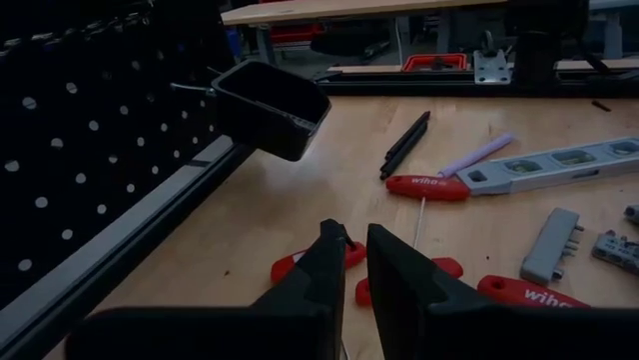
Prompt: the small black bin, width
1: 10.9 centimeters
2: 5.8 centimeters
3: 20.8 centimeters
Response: 1: 10.9 centimeters

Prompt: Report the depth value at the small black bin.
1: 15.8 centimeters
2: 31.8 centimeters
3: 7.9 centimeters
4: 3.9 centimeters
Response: 2: 31.8 centimeters

